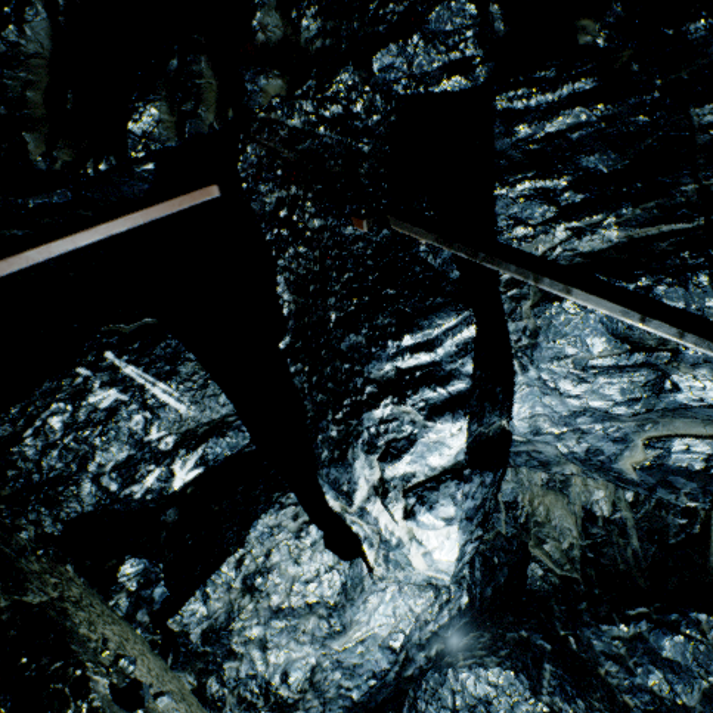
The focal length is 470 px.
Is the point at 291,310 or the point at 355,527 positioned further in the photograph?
the point at 355,527

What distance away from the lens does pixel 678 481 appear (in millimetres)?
5618

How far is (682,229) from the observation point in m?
4.21

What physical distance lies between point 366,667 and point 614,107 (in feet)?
26.2

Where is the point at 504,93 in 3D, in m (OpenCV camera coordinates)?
(1.31, -2.28, 4.27)

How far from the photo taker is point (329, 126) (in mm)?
3957

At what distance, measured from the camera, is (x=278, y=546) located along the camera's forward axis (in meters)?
7.12

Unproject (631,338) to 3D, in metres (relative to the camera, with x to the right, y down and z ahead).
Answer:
(2.93, -0.18, 4.81)

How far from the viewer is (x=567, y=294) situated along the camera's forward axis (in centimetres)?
336

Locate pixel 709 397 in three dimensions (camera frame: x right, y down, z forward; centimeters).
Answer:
(381, 45, 474)

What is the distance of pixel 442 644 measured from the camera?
752 centimetres

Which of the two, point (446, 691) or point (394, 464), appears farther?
point (446, 691)

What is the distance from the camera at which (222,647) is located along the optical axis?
6.56 metres

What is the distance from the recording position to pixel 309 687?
6.71m

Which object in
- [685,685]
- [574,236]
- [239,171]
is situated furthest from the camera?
[685,685]

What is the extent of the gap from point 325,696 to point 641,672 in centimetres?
500

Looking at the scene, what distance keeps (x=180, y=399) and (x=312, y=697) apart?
4.94 metres

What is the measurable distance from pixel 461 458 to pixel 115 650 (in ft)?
13.4

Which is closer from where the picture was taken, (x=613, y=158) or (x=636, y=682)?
(x=613, y=158)

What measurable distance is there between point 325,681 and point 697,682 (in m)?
5.64

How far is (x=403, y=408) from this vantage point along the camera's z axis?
4912 mm

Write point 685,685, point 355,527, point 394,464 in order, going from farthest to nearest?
point 685,685
point 355,527
point 394,464

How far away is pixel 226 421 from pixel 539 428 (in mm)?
4899
